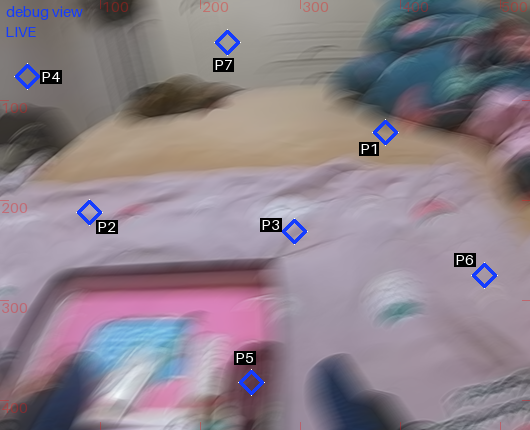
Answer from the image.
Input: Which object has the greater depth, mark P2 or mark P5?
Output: mark P2
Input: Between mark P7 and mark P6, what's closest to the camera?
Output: mark P6
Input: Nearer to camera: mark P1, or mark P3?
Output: mark P3
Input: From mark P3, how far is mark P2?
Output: 40.4 cm
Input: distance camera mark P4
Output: 217.2 cm
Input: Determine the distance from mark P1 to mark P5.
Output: 90.0 cm
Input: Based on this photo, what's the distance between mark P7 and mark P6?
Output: 243.9 cm
